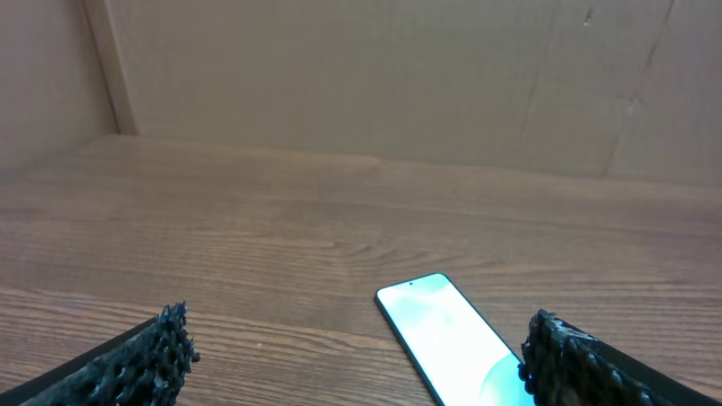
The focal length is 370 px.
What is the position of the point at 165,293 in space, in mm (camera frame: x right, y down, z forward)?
(-180, 82, 333)

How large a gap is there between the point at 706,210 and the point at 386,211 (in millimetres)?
453

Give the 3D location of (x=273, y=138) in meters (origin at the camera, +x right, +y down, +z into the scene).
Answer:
(-0.153, -0.115, 0.634)

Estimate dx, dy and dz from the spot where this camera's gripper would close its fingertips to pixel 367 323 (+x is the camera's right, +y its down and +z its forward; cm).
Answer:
(0.5, 6.8, 21.7)

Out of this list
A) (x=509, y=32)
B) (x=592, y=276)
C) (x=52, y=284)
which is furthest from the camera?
(x=509, y=32)

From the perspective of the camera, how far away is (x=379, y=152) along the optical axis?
623mm

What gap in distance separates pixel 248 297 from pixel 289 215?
14.2cm

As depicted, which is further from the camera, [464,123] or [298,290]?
[464,123]

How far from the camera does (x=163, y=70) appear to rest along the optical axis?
23.56 inches

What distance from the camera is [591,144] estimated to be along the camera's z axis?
22.60 inches

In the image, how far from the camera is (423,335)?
295 mm

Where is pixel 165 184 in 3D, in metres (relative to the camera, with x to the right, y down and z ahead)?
(-0.278, -0.028, 0.515)

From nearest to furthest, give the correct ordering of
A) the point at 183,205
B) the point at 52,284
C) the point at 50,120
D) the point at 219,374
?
the point at 219,374, the point at 52,284, the point at 183,205, the point at 50,120

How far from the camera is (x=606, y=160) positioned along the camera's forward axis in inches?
22.95

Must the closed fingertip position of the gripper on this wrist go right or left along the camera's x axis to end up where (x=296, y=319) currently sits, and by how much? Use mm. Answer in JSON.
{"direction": "left", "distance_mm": 55}

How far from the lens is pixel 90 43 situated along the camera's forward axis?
61.2 centimetres

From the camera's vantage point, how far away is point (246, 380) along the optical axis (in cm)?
26.2

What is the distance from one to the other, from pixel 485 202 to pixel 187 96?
510 millimetres

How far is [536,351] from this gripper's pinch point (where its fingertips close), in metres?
0.049

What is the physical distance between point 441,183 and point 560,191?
6.93 inches

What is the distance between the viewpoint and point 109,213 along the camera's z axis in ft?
1.458

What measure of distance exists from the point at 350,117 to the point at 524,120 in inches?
10.77

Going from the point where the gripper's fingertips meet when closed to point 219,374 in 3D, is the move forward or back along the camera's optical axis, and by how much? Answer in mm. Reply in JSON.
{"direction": "forward", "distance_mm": 169}

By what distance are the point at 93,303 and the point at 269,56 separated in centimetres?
41.3

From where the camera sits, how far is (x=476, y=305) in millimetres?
334

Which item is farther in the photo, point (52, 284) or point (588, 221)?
point (588, 221)

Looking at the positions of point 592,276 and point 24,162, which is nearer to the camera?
point 592,276
